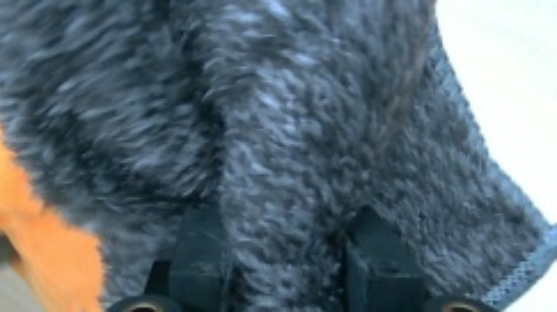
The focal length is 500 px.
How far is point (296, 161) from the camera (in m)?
0.077
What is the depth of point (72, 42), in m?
0.078
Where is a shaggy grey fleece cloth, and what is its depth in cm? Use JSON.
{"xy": [212, 65], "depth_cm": 7.9}
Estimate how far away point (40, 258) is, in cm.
16.0
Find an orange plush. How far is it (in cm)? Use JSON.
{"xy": [60, 262], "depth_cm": 15.8}
